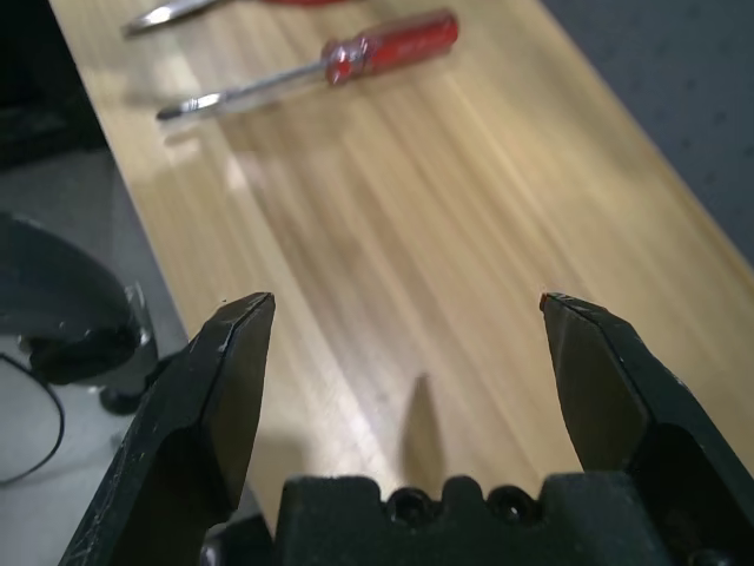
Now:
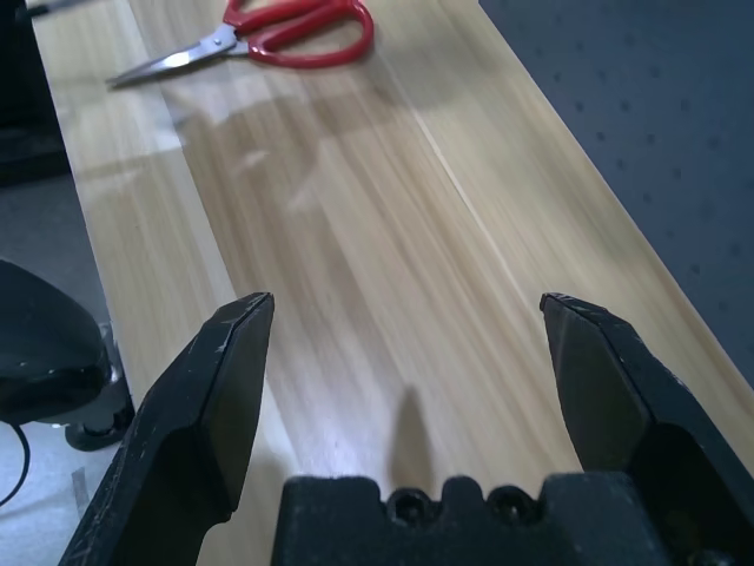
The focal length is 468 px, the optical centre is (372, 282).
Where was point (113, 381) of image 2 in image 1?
[143, 344]
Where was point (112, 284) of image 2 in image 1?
[153, 226]
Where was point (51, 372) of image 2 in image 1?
[87, 332]
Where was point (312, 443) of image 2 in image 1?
[357, 360]
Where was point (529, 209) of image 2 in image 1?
[545, 133]
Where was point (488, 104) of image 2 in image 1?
[498, 33]
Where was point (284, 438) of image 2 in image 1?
[330, 356]
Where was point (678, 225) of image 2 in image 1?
[693, 139]
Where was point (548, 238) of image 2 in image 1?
[565, 161]
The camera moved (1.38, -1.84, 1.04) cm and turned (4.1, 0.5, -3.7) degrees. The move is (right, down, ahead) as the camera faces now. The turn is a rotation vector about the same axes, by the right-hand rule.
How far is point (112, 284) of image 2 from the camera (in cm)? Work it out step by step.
In image 1: (153, 226)
Lens distortion: small
Corrected for the turn = (153, 226) rotated by (-4.1, -0.5, 3.7) degrees = (153, 245)
Parallax in x = 153 - 112 = 41 px
Pixels from centre = 153 - 372 = -219 px
Depth = (focal length × move right - pixels from centre × move ahead) / parallax = (468 × 1.38 - (-219) × 1.04) / 41 = (645.84 - (-227.76)) / 41 = 873.6 / 41 = 21.3 cm
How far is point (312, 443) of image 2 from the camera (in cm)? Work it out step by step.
In image 1: (357, 360)
Lens distortion: small
Corrected for the turn = (357, 360) rotated by (-4.1, -0.5, 3.7) degrees = (346, 394)
Parallax in y = 394 - 443 = -49 px
Pixels from centre = 394 - 282 = 112 px
Depth = (focal length × move down - pixels from centre × move ahead) / parallax = (468 × (-1.84) - 112 × 1.04) / (-49) = (-861.12 - 116.48) / (-49) = -977.6 / (-49) = 20.0 cm
